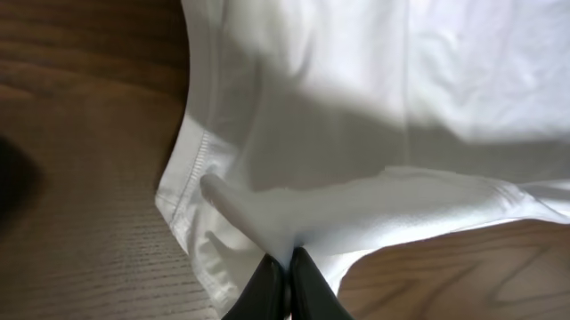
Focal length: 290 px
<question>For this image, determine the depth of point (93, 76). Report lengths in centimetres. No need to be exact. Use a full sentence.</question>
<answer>Measured from the camera, point (93, 76) is 18 cm away.</answer>
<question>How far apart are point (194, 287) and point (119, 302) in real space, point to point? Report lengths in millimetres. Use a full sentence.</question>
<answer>Between point (194, 287) and point (119, 302), the distance is 50 mm.</answer>
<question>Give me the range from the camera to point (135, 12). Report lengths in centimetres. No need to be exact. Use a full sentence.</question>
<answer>The z-distance from the camera to point (135, 12) is 19 cm.</answer>
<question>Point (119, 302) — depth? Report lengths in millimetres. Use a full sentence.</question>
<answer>The depth of point (119, 302) is 199 mm.</answer>
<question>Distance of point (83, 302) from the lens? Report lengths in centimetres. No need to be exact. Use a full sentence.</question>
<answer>Measured from the camera, point (83, 302) is 19 cm away.</answer>
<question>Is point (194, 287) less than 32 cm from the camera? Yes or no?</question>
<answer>yes</answer>
